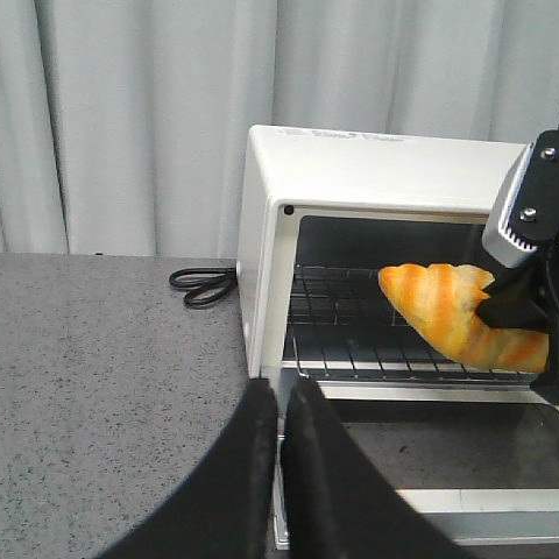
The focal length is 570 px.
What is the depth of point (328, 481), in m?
0.075
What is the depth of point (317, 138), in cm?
56.3
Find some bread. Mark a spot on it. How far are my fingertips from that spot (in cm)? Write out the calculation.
Where the fingertips would meet: at (282, 419), depth: about 11.6 cm
Bread: at (438, 297), depth: about 40.4 cm
Forward = object depth - fingertip depth = 40.4 - 11.6 = 28.8 cm
Right of the fingertips: about 10.8 cm
Down from the fingertips: about -0.4 cm
Distance = sqrt(forward^2 + right^2 + down^2) = sqrt(28.8^2 + 10.8^2 + (-0.4)^2) = 30.8 cm
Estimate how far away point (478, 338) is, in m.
0.393
